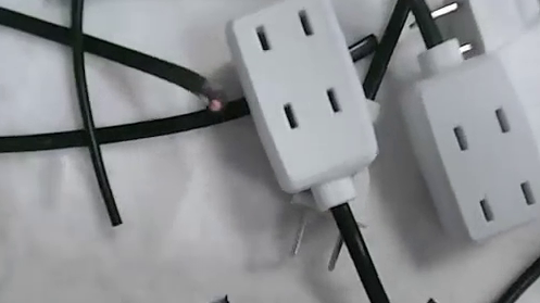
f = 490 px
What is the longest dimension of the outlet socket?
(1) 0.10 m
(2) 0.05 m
(2)
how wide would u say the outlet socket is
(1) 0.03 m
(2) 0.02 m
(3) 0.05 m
(1)
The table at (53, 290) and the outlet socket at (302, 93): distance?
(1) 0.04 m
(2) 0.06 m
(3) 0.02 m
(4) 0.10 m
(4)
